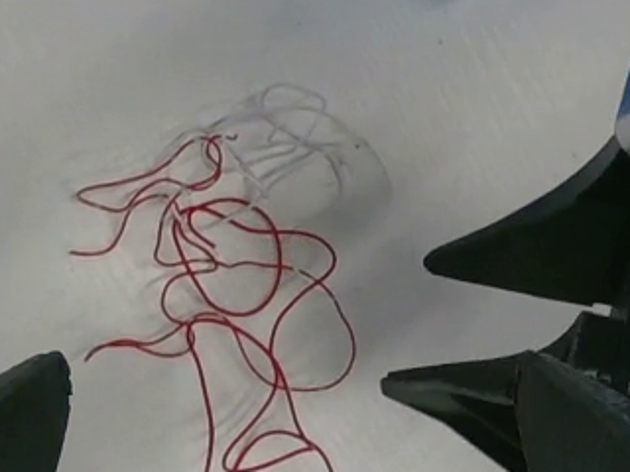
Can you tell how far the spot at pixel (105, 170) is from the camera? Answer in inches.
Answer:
roughly 14 in
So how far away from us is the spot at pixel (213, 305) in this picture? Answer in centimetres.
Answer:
roughly 36 cm
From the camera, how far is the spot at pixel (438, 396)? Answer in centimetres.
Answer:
roughly 29 cm
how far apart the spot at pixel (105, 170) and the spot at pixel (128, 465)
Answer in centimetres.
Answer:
roughly 13 cm
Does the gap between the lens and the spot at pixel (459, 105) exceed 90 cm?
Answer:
no
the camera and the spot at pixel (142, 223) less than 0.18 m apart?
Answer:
no
